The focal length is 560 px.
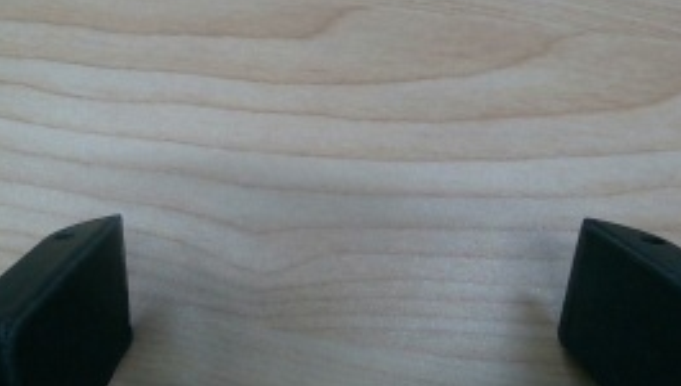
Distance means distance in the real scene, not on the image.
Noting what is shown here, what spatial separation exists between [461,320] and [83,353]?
0.069 meters

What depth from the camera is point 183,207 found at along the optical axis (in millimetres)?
116

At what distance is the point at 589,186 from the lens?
0.127 metres

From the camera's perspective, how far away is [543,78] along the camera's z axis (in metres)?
0.141

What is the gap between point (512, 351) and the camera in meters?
0.107

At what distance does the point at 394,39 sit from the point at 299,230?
0.192 ft

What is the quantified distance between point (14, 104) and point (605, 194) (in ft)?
0.444

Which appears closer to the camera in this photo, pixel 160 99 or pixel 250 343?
pixel 250 343

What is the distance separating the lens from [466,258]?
0.379ft

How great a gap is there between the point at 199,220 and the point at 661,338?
0.271 ft

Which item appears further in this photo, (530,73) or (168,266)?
(530,73)

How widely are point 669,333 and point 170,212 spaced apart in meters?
0.089

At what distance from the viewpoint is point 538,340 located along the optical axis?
0.108 m

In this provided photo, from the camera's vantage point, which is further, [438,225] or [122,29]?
[122,29]

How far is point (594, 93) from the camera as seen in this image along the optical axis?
0.459 ft

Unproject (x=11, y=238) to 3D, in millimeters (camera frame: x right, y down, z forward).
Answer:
(-68, 9, 109)

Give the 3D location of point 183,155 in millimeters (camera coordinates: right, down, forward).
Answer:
(-35, -8, 122)

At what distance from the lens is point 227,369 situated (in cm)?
10.0

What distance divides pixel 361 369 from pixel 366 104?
62mm

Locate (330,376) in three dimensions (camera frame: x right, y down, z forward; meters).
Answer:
(-0.002, 0.034, 0.101)

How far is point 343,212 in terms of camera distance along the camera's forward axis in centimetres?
11.8
